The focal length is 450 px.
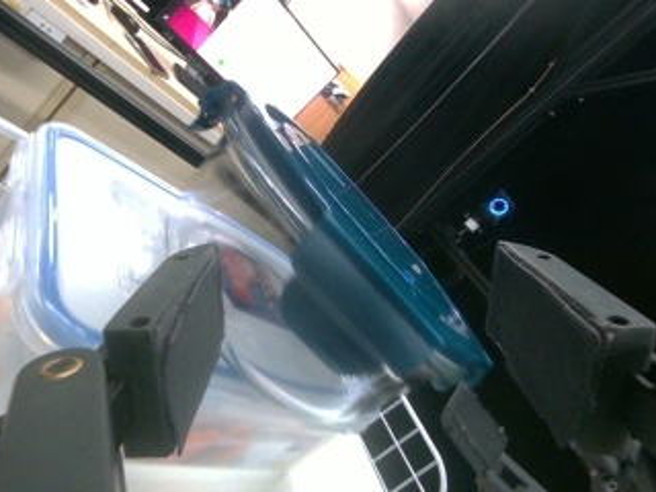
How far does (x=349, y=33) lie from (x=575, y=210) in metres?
1.904

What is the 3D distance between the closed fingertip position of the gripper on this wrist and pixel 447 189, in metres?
1.345

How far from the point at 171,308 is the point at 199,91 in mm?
1532

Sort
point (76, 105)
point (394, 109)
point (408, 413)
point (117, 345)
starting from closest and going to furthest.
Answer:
point (117, 345)
point (408, 413)
point (76, 105)
point (394, 109)

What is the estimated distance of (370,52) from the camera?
2.747 meters

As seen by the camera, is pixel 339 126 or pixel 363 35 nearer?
pixel 339 126

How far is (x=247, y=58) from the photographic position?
61.56 inches

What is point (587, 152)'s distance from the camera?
1.295 m

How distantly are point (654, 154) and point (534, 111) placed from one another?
1.072 ft

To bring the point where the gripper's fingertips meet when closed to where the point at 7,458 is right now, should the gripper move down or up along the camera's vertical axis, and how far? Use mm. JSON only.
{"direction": "down", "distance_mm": 17}

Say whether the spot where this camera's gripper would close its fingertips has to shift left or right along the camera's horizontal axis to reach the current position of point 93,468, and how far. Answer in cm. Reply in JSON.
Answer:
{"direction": "left", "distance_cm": 3.2}

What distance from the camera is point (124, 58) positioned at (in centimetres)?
111.8

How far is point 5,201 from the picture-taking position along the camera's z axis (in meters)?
0.155

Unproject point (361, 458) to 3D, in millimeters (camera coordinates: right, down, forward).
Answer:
(25, 161, 336)

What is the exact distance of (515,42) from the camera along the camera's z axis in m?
1.243

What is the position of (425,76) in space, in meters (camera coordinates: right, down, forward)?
(0.398, -0.694, 1.829)

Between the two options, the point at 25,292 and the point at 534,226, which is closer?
the point at 25,292

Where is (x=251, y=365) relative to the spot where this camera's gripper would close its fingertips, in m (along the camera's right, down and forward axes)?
(-0.035, 0.038, 0.049)

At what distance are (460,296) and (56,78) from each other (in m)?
1.269

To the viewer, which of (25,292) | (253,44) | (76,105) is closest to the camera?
(25,292)

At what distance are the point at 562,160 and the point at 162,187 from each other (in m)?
1.368

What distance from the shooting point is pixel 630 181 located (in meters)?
1.222

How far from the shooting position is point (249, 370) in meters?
0.161

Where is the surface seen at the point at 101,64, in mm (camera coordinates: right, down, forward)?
(-571, -457, 1090)

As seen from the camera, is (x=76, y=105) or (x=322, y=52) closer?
(x=76, y=105)

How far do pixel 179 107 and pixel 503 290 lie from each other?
1.295m

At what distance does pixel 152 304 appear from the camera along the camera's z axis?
0.074m
